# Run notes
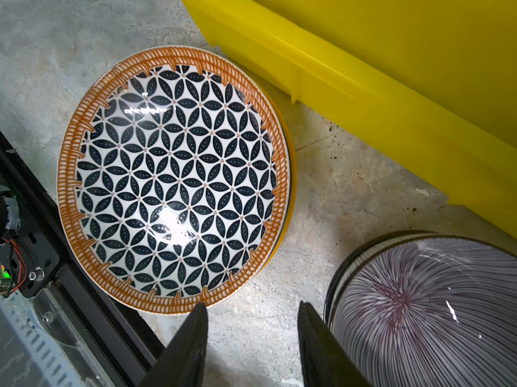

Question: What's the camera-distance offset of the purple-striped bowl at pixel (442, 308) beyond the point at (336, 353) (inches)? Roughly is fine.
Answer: 3 in, approximately.

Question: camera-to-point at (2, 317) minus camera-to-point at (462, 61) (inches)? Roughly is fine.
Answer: The point at (2, 317) is 3 in farther back.

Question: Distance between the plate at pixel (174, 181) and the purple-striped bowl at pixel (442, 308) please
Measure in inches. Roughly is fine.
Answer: Somewhere around 9 in.

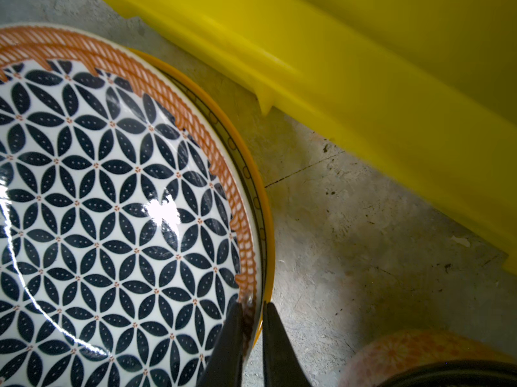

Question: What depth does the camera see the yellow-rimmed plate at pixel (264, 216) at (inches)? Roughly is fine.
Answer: 4 in from the camera.

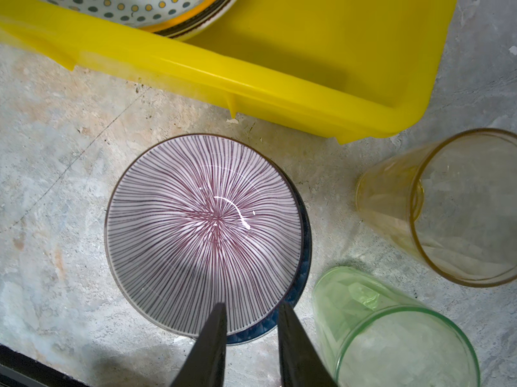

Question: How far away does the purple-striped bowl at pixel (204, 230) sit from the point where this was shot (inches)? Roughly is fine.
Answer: Depth: 7 in.

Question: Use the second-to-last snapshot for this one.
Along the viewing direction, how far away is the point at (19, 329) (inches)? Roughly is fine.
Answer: I'd estimate 5 in.

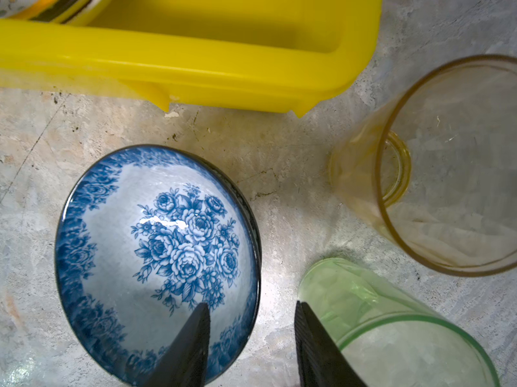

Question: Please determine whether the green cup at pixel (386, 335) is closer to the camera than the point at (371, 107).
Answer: Yes.

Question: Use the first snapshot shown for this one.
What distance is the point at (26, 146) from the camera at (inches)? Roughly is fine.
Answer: Looks like 10 in.

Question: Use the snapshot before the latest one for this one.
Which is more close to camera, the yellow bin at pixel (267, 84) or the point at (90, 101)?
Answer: That would be the yellow bin at pixel (267, 84).

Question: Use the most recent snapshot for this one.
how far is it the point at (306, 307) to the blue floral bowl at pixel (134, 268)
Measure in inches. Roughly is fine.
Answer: That's roughly 5 in.

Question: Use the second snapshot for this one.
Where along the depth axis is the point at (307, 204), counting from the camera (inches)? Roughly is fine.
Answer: Somewhere near 6 in.

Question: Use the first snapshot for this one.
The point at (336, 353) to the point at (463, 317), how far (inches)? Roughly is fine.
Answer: approx 5 in

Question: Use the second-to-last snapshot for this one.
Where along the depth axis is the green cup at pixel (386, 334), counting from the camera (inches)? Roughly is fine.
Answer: Roughly 5 in from the viewpoint.

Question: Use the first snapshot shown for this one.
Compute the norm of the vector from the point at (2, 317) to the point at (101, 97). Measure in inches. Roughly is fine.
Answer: ~11 in

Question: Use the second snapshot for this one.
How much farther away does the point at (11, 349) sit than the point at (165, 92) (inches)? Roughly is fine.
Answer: By about 2 in.

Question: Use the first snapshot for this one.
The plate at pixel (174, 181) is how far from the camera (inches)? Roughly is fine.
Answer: It's about 8 in away.

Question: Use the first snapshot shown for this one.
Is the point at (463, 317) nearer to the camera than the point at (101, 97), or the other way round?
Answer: The point at (463, 317), by the look of it.

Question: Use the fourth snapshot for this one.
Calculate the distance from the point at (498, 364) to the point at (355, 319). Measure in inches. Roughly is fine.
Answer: Close to 8 in.

